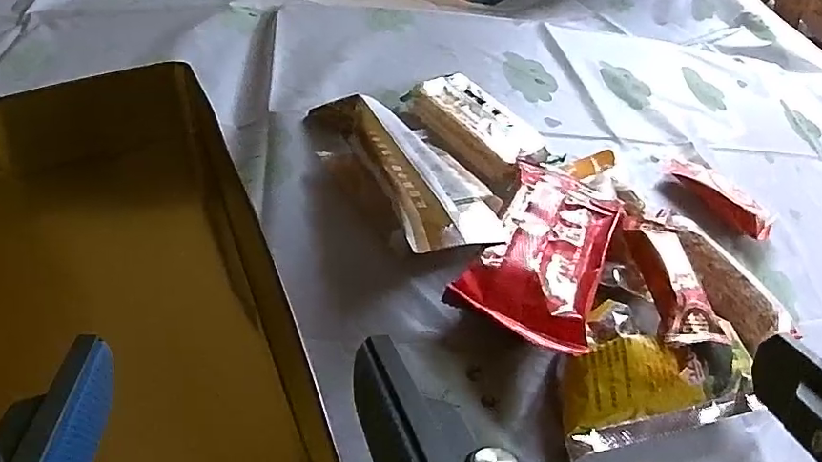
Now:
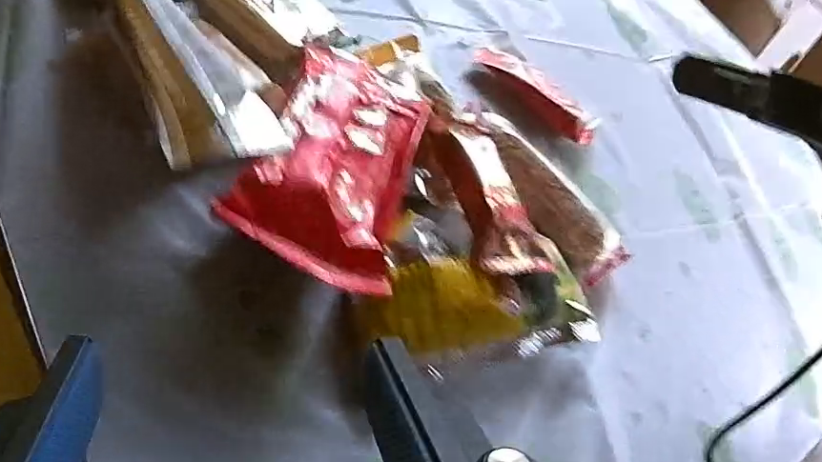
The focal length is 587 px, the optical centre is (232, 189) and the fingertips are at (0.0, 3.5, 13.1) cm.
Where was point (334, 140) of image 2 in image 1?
[544, 235]
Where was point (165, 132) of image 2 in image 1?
[409, 227]
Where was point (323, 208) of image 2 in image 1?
[536, 289]
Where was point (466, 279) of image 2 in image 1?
[653, 352]
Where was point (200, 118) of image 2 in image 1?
[437, 218]
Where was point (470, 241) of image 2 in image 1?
[658, 323]
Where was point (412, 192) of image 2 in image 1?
[610, 283]
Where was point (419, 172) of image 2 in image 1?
[616, 267]
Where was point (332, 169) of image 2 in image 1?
[543, 257]
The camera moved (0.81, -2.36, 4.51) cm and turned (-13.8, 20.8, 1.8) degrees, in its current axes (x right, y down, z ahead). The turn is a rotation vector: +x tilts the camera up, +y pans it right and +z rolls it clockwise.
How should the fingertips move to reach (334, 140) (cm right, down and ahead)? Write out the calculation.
In image 1: (544, 235)
Lens distortion: too large to triangulate
Estimated depth ≈ 20.9 cm
Right of the camera = (x − centre x) × depth / focal length = (334 − 232) × 20.9 / 587 = 3.6 cm
Down from the camera = (y − centre y) × depth / focal length = (140 − 189) × 20.9 / 587 = -1.7 cm
Offset = (right, down, depth) − fingertips = (3.6, -1.7, 20.9) − (0.0, 3.5, 13.1) = (3.6, -5.2, 7.8) cm
Between the fingers? no
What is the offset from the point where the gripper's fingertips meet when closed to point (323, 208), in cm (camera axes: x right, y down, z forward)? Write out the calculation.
In image 1: (536, 289)
Lens distortion: too large to triangulate
Estimated depth ≈ 19.0 cm
Right of the camera = (x − centre x) × depth / focal length = (323 − 232) × 19.0 / 587 = 2.9 cm
Down from the camera = (y − centre y) × depth / focal length = (208 − 189) × 19.0 / 587 = 0.6 cm
Offset = (right, down, depth) − fingertips = (2.9, 0.6, 19.0) − (0.0, 3.5, 13.1) = (2.9, -2.9, 5.9) cm
Between the fingers? no
